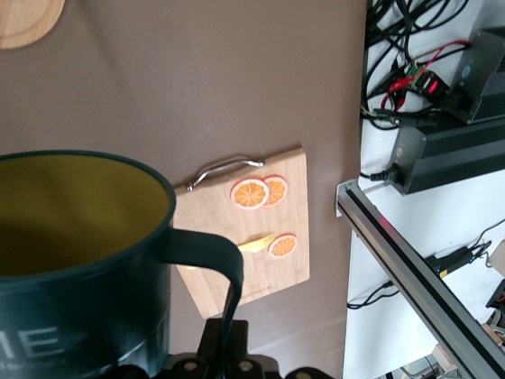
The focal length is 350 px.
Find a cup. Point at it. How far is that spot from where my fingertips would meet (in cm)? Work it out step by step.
Where the fingertips would meet: at (226, 352), depth ≈ 16.4 cm
Cup: at (68, 241), depth ≈ 15.8 cm
Forward = object depth − fingertip depth = 15.8 − 16.4 = -0.6 cm
Right of the fingertips ≈ -7.1 cm
Down from the fingertips ≈ -5.3 cm
Total distance = √(forward² + right² + down²) = √((-0.6)² + (-7.1)² + (-5.3)²) = 8.9 cm
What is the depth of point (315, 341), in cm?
102.2
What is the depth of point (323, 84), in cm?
45.8
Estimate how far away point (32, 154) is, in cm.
13.7
